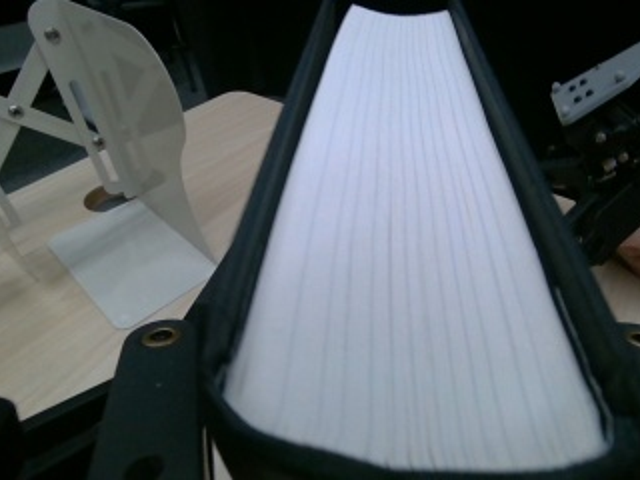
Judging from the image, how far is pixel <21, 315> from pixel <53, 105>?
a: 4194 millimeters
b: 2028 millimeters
b

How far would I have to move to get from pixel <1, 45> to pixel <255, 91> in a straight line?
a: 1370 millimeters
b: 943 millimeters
b

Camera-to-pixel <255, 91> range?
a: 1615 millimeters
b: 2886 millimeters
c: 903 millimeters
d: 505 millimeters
a

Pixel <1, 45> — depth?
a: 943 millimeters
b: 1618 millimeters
b

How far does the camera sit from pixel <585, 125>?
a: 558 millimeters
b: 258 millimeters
b

